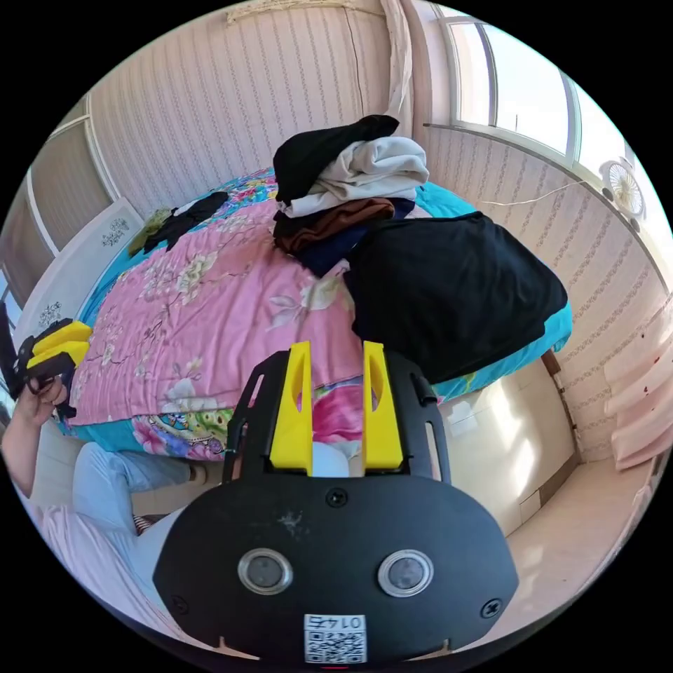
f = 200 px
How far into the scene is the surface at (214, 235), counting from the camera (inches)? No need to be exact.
21
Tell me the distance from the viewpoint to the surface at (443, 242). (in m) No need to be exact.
0.24
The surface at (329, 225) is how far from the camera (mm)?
322
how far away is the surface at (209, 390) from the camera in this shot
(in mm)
265
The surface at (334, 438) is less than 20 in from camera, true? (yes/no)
Yes
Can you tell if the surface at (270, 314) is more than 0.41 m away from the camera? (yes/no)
No
